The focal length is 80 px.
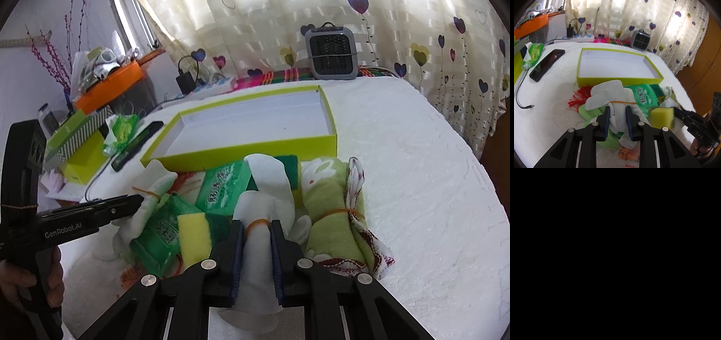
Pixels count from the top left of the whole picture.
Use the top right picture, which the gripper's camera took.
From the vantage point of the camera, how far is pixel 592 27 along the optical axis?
15.65 inches

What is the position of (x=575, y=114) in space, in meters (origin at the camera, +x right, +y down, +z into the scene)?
(-0.084, 0.055, 0.140)

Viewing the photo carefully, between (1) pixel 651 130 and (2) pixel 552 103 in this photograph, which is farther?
(2) pixel 552 103

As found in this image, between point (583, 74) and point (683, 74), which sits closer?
point (583, 74)

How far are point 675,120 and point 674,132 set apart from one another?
0.032 meters

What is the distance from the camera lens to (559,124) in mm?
115

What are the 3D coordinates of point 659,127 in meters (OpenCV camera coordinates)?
(0.086, 0.080, 0.130)

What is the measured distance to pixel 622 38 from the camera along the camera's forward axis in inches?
20.35

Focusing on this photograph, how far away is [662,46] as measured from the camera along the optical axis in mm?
599

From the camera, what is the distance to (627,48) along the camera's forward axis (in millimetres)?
423

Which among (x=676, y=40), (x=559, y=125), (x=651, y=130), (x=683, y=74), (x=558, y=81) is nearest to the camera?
(x=651, y=130)

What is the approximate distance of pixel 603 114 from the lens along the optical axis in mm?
98

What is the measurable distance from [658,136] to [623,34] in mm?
604

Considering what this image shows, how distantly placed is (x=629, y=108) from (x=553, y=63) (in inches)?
10.81

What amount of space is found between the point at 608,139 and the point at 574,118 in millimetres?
78

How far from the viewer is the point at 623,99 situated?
0.118 meters

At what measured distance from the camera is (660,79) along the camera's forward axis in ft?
0.812
